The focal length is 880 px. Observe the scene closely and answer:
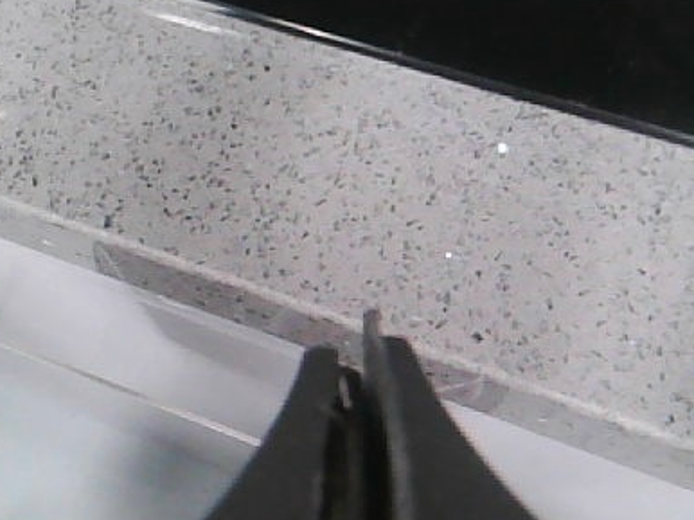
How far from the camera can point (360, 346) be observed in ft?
0.82

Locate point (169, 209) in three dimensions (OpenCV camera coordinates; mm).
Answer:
(-53, -15, 265)

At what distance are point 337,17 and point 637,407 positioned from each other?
0.15 meters

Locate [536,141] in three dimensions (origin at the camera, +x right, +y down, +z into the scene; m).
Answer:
(0.058, -0.036, 0.268)

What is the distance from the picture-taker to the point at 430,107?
27.4cm

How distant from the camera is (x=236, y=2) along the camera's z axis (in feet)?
0.95

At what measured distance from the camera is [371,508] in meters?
0.09

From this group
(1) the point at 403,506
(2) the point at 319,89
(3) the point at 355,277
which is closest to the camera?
(1) the point at 403,506

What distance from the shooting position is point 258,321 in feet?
0.83

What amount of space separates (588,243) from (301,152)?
0.09m

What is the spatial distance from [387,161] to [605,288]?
0.239ft

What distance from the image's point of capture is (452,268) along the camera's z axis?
254 millimetres

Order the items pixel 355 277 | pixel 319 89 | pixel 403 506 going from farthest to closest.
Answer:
pixel 319 89 > pixel 355 277 > pixel 403 506

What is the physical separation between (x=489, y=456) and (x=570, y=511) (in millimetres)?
25

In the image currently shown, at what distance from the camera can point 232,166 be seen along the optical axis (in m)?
0.27

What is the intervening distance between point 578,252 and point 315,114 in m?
0.09

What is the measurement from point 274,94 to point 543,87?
3.33 inches

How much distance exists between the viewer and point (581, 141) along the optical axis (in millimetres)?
267

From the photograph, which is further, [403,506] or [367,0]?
[367,0]

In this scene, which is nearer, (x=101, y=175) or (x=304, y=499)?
(x=304, y=499)

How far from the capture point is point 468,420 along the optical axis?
10.07 inches

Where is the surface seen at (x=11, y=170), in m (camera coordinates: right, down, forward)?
(-0.104, -0.028, 0.273)
